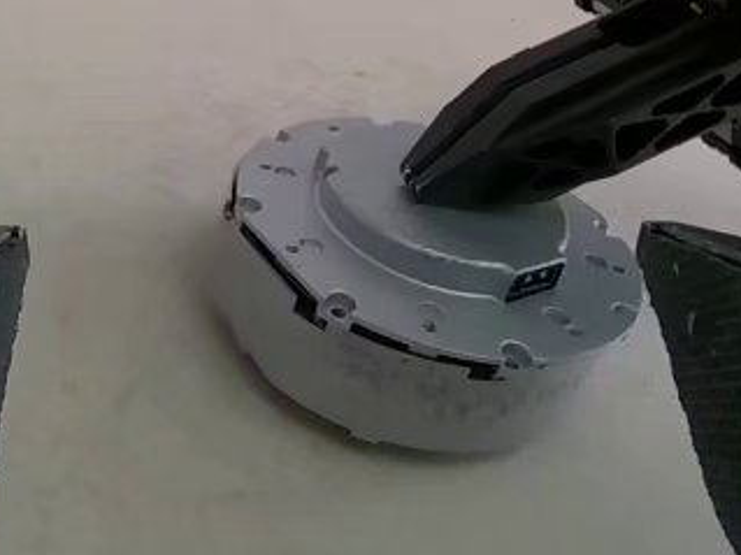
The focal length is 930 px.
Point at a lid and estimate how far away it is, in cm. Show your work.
Pixel: (428, 240)
Edge pixels: (242, 160), (616, 336)
Size in pixels = √((616 − 242)² + (336 − 160)²) = 413 px
Physical size ≈ 9.0 cm
Depth = focal length × physical size / size in pixels = 930 × 9.0 / 413 = 20.3 cm
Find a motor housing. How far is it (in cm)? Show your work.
Pixel: (382, 388)
Edge pixels: (226, 202), (584, 376)
Size in pixels = √((584 − 226)² + (376 − 202)²) = 398 px
Physical size ≈ 8.3 cm
Depth = focal length × physical size / size in pixels = 930 × 8.3 / 398 = 19.4 cm
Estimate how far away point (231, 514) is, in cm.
16.8
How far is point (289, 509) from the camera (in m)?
0.172
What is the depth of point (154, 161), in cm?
26.4
